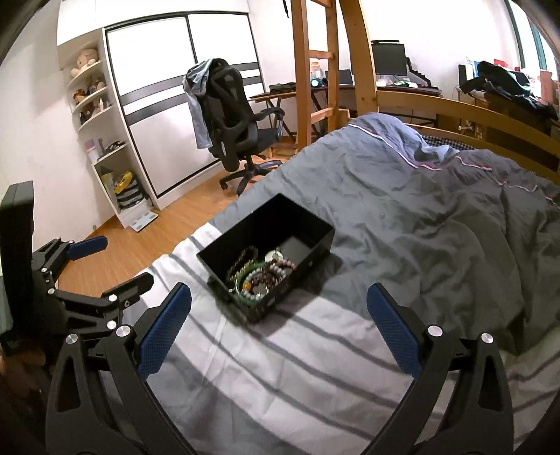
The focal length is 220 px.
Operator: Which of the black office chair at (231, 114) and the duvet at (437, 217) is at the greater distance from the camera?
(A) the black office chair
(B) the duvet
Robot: A
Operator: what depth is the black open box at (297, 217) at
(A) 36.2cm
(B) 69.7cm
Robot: A
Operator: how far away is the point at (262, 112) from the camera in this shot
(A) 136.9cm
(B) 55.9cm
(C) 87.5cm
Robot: A
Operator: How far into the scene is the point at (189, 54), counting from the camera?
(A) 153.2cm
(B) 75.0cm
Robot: A
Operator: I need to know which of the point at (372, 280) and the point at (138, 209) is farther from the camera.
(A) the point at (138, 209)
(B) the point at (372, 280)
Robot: A
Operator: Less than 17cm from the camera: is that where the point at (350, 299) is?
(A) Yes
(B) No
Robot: B
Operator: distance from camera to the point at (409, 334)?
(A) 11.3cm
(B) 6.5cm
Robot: B
